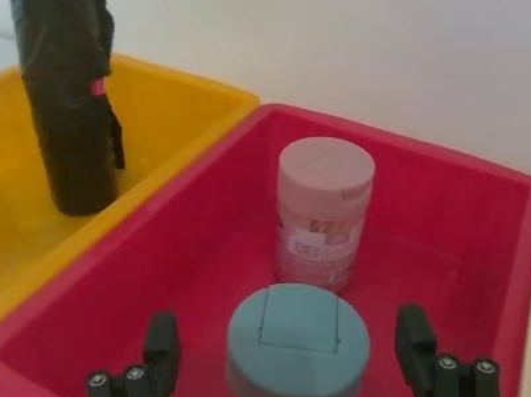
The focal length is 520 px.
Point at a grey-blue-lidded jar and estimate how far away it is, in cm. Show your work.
Pixel: (297, 342)
Edges: (228, 353), (368, 359)
Size in pixels = √((368 - 228)² + (359 - 353)²) = 140 px
Physical size ≈ 4.7 cm
Distance from the camera = focal length × physical size / size in pixels = 520 × 4.7 / 140 = 17.5 cm
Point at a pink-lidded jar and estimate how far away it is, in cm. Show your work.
Pixel: (324, 187)
Edges: (278, 206), (363, 219)
Size in pixels = √((363 - 278)² + (219 - 206)²) = 86 px
Physical size ≈ 4.5 cm
Distance from the camera = focal length × physical size / size in pixels = 520 × 4.5 / 86 = 27.2 cm
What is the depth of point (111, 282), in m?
0.24
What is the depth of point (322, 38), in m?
0.40
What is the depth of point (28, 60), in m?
0.28
